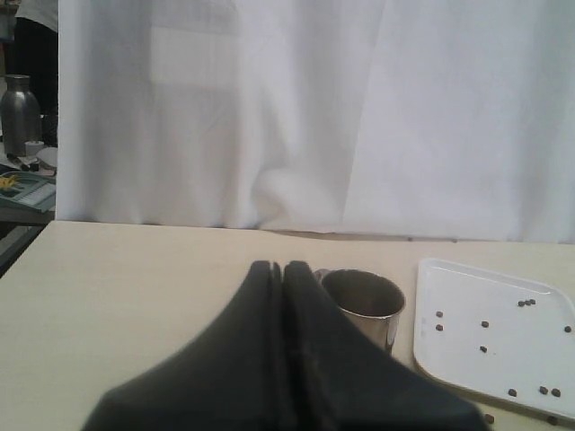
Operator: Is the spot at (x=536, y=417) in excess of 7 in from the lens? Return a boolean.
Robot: true
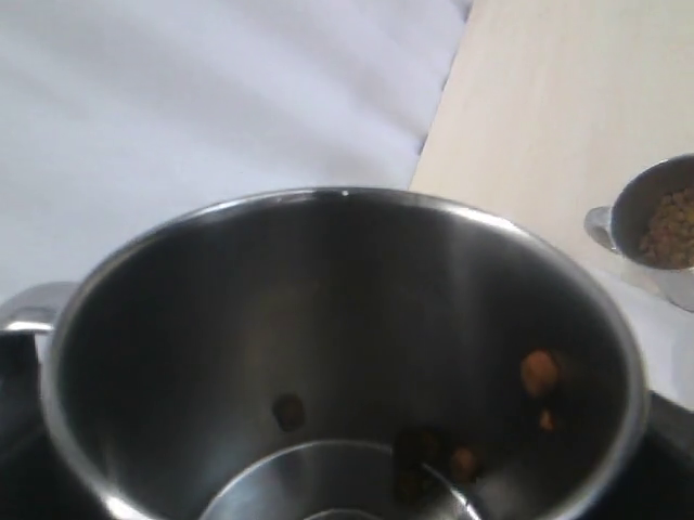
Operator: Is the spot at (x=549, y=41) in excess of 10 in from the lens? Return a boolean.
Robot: true
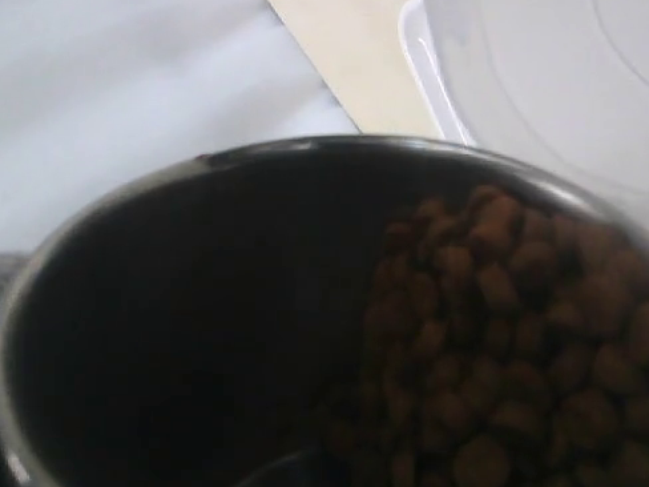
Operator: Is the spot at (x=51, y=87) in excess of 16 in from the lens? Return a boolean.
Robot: true
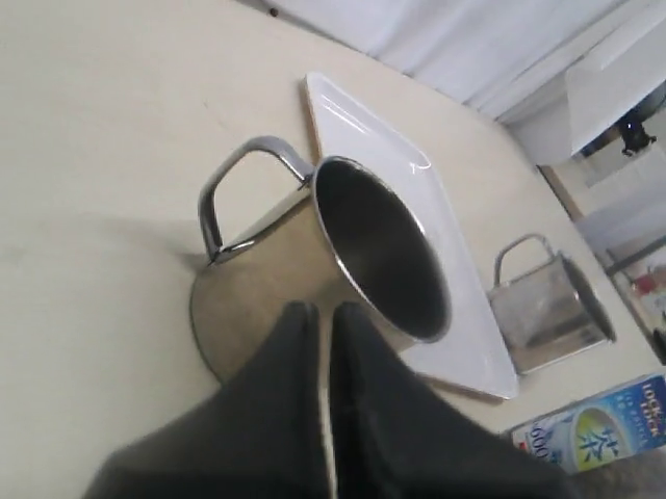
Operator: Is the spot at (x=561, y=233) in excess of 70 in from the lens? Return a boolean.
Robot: false
